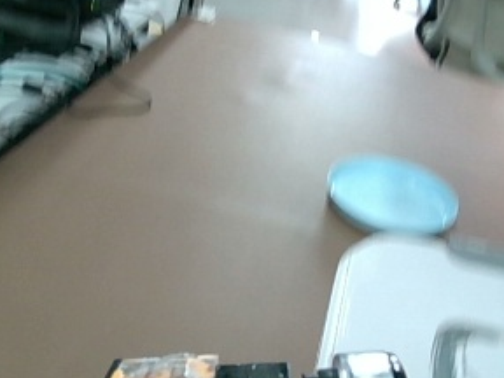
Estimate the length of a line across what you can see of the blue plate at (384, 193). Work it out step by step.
True span ≈ 18.4 cm
Opposite edges: (330, 190), (457, 199)
Span in pixels = √((457 − 330)² + (199 − 190)²) = 127 px
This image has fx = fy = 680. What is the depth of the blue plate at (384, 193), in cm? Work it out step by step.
Distance = focal length × true span / span in pixels = 680 × 18.4 / 127 = 98.5 cm
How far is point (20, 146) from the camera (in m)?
0.89
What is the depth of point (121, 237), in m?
0.76
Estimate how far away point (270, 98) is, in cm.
120.1
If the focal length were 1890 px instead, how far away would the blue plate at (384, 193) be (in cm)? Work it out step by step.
Distance = focal length × true span / span in pixels = 1890 × 18.4 / 127 = 273.8 cm
